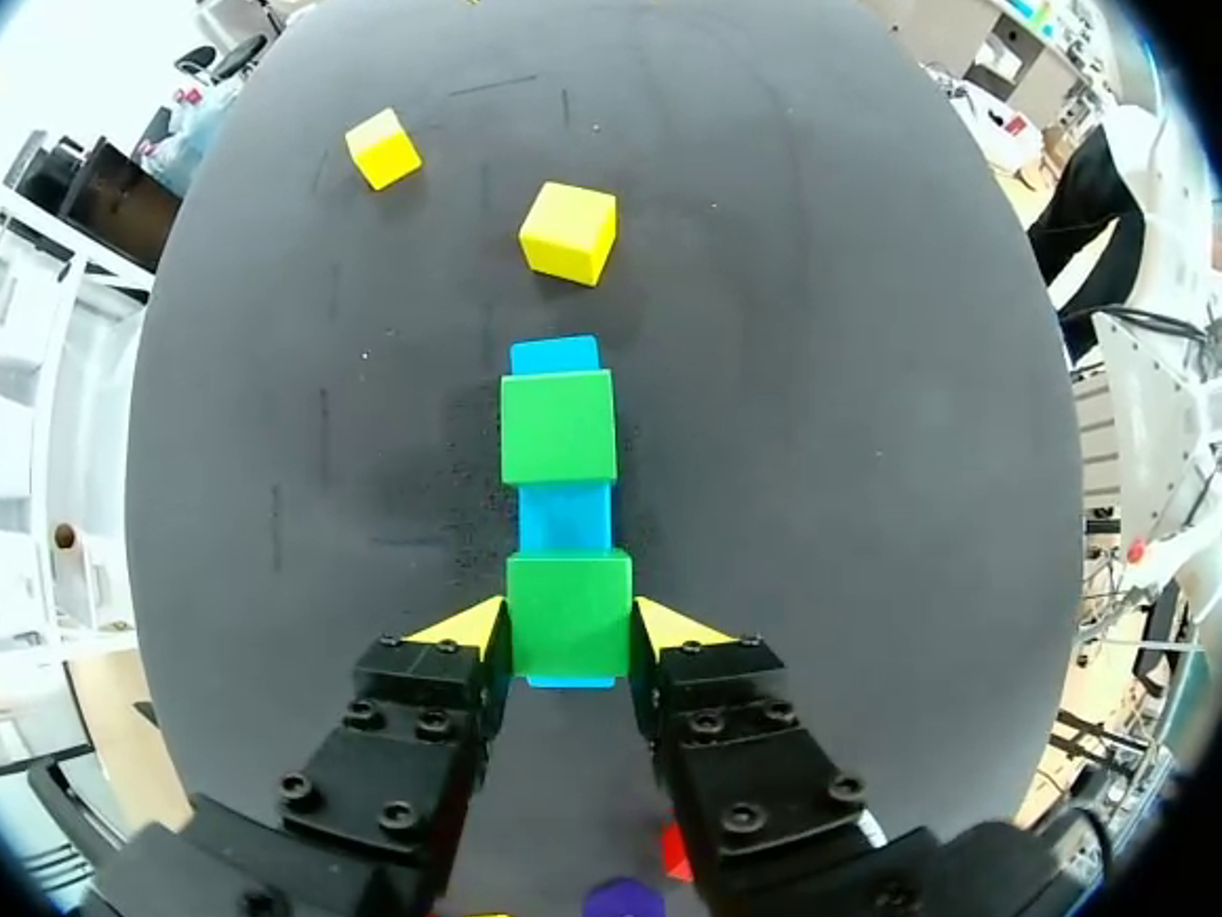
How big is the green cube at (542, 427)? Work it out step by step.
Real span ≈ 3.0 cm
Endpoints: (503, 429), (614, 426)
Span in pixels = sqrt((614 - 503)^2 + (429 - 426)^2) = 111 px
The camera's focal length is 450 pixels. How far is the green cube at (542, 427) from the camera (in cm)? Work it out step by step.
Distance = focal length * real span / span in pixels = 450 * 3.0 / 111 = 12.2 cm
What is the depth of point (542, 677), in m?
0.107
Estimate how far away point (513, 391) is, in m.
0.121
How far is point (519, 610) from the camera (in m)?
0.110
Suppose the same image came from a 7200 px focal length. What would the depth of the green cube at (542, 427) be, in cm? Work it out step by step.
Distance = focal length * real span / span in pixels = 7200 * 3.0 / 111 = 194.6 cm
